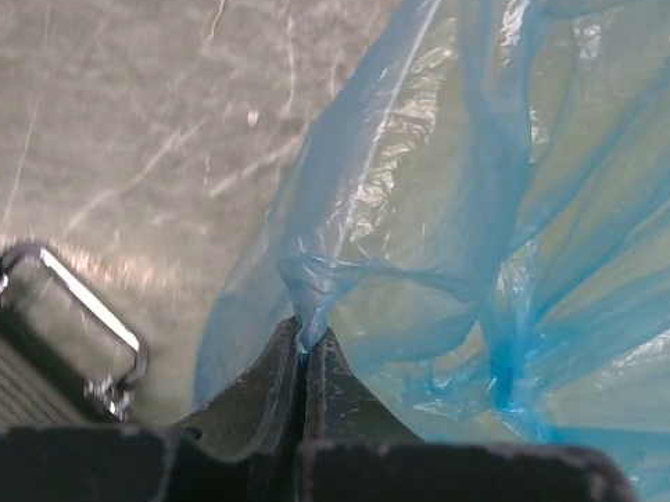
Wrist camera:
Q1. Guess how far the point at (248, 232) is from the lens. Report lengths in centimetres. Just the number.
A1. 39.7

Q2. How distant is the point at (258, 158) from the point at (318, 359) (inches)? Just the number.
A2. 12.3

